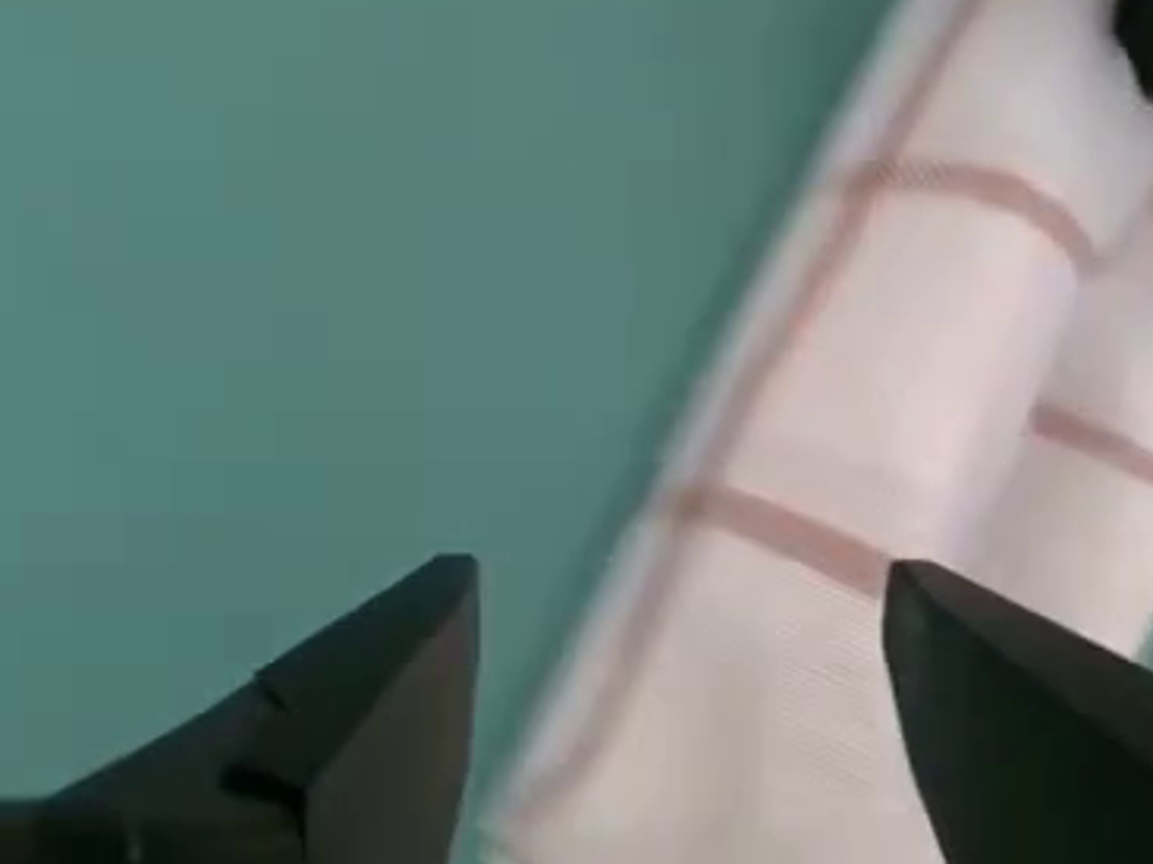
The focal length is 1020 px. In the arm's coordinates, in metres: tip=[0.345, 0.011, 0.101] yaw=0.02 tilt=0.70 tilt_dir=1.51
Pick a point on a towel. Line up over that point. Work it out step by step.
Towel: at (950, 488)
Where the gripper would land: (597, 681)
Gap right in the picture ≈ 0.071 m
Gap up in the picture ≈ 0.039 m
Picture right, in the arm's axes = (cos(yaw), sin(yaw)) = (cos(0.02), sin(0.02)) = (1.000, 0.020)
Picture up, in the arm's axes = (-sin(yaw), cos(yaw)) = (-0.020, 1.000)
Move = gap right × picture right + gap up × picture up = 0.071 × (1.000, 0.020) + 0.039 × (-0.020, 1.000) = (0.070, 0.040) m
New position = tip + move = (0.345, 0.011) + (0.070, 0.040) = (0.415, 0.051) m
Distance to move = √(0.070² + 0.040²) = 0.081 m
Lined up before the move (within 0.02 m)? 0.081 ≥ 0.02, so no
